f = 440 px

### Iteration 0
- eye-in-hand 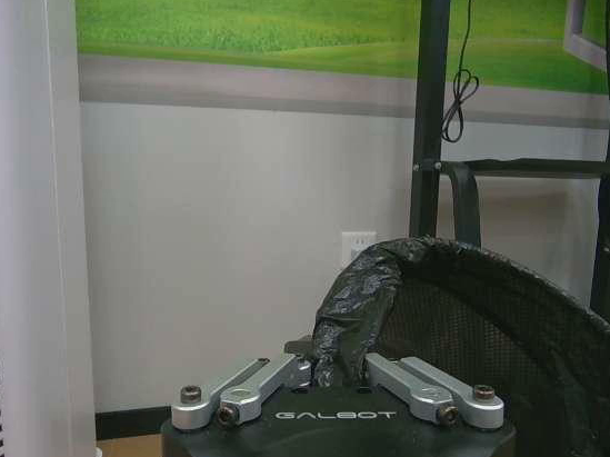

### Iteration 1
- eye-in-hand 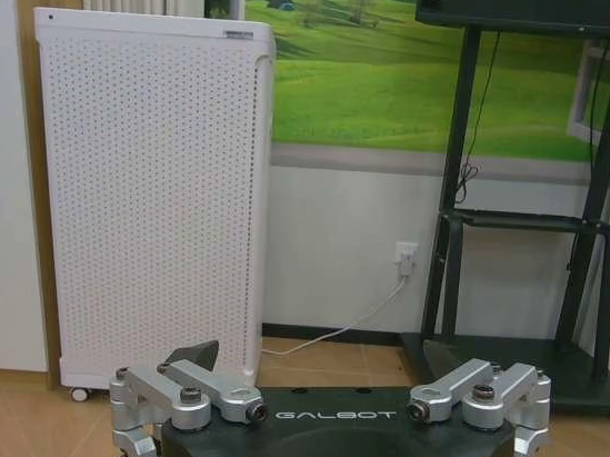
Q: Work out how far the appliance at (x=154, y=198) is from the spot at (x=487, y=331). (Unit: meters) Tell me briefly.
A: ~1.383 m
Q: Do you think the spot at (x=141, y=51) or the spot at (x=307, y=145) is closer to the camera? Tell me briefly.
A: The spot at (x=141, y=51), by the look of it.
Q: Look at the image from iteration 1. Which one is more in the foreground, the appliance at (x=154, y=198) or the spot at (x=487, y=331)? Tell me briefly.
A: I'd say the appliance at (x=154, y=198).
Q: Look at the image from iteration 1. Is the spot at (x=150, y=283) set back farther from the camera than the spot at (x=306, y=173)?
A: no
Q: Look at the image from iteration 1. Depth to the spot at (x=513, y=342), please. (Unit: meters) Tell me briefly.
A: The spot at (x=513, y=342) sits about 1.673 m away.
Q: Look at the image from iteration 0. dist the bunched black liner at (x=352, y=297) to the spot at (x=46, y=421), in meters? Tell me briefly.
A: Estimated: 0.372 m.
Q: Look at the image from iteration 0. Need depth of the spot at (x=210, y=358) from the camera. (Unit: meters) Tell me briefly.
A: Around 0.942 m.
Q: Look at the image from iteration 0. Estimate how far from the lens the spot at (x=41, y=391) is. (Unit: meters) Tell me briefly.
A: The camera is 0.403 m from the spot at (x=41, y=391).
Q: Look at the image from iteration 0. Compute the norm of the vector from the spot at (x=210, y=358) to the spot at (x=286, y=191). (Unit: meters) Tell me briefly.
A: I get 0.400 m.
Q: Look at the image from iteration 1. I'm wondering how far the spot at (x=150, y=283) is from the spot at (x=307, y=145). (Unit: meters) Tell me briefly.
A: It comes to 0.763 m.
